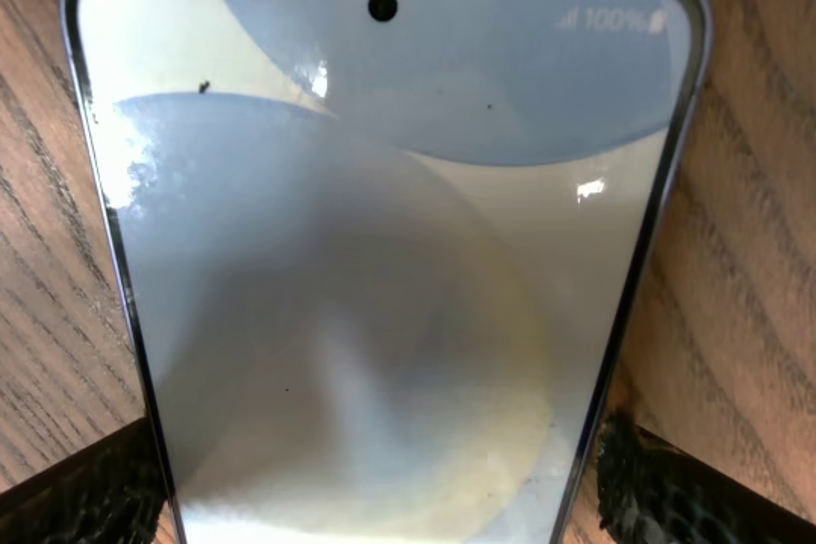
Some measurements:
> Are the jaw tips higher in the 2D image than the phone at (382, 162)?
No.
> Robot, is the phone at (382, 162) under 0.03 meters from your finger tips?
No.
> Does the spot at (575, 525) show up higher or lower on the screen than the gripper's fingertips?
Lower.
